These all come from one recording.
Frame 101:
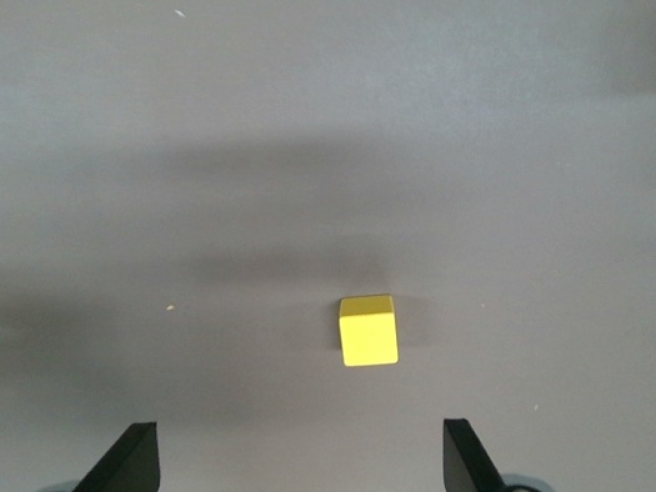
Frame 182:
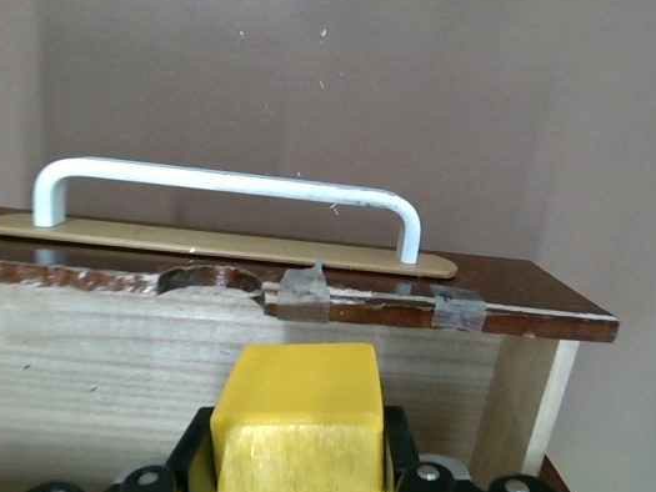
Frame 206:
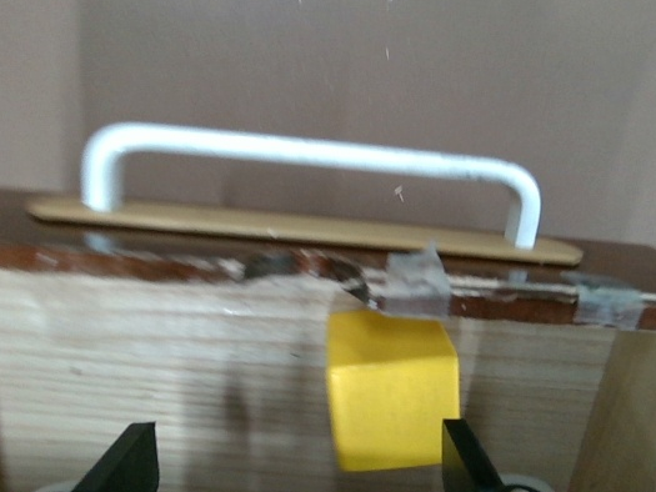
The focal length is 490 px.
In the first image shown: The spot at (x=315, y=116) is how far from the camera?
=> 0.432 m
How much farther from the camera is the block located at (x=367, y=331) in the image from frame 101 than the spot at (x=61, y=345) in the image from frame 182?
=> 0.185 m
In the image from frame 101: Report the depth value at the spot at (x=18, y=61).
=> 0.436 m
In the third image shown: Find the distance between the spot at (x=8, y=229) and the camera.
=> 0.152 m
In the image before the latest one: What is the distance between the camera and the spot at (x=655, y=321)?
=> 0.404 m
